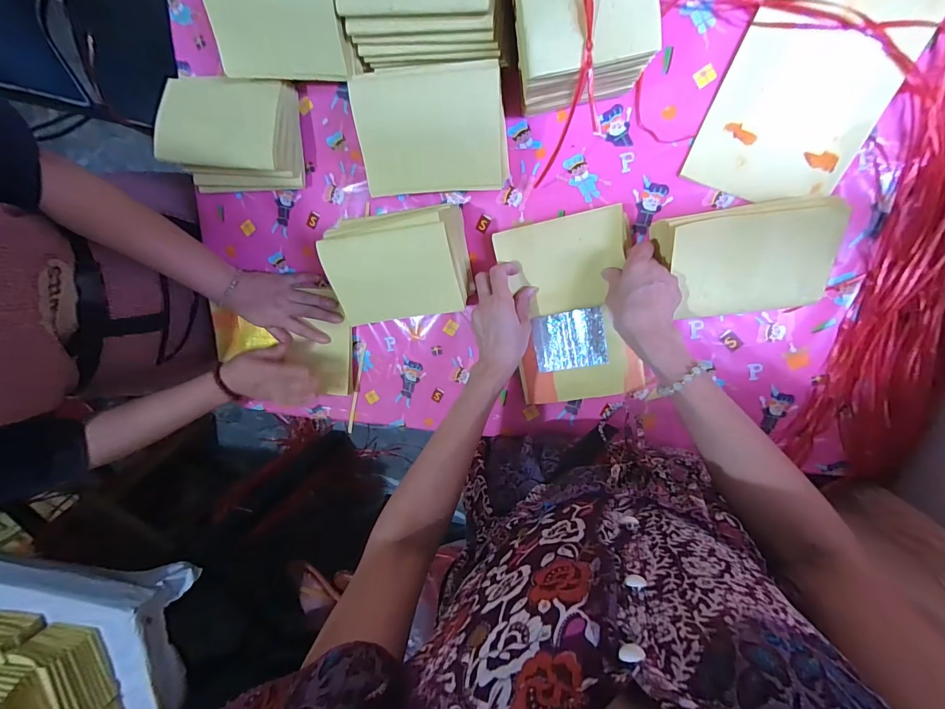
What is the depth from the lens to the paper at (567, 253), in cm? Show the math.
Edges: (495, 258), (627, 226)
True size across the line of sight ~ 17.0 cm
Size in pixels = sqrt((627 - 495)**2 + (258 - 226)**2) = 136 px
Focal length ~ 400 px
Distance = focal length * true size / size in pixels = 400 * 17.0 / 136 = 50.0 cm
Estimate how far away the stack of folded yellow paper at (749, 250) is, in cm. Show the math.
Edges: (649, 238), (849, 208)
True size across the line of sight ~ 22.6 cm
Size in pixels = sqrt((849 - 649)**2 + (238 - 208)**2) = 202 px
Distance = focal length * true size / size in pixels = 400 * 22.6 / 202 = 44.8 cm
